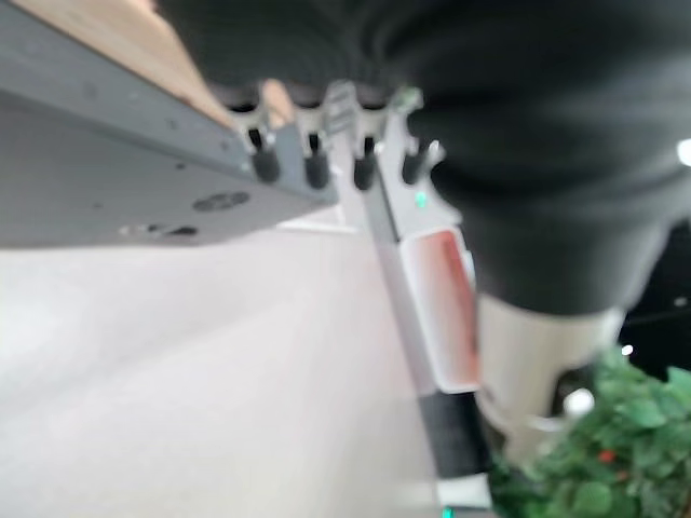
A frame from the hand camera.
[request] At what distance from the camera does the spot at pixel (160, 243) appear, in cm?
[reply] Looks like 47.6 cm.
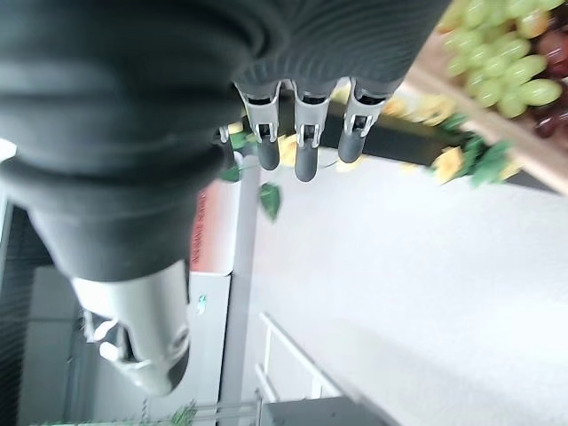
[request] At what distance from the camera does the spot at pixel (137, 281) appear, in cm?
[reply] Looks like 7.8 cm.
